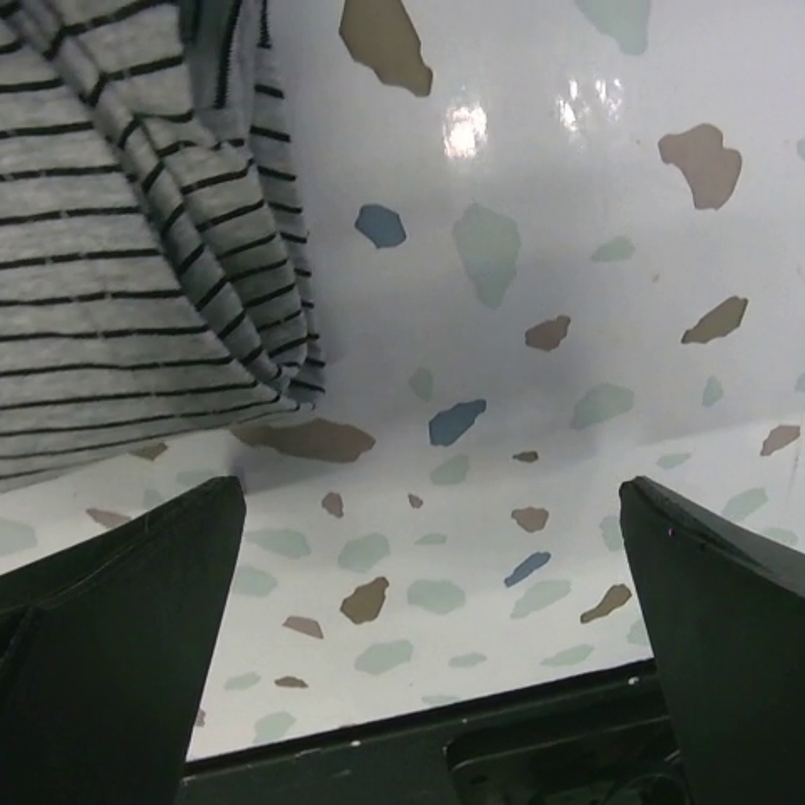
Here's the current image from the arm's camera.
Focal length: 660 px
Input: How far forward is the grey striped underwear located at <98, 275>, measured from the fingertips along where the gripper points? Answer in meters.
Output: Estimated 0.010 meters.
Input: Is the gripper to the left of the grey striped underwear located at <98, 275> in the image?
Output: no
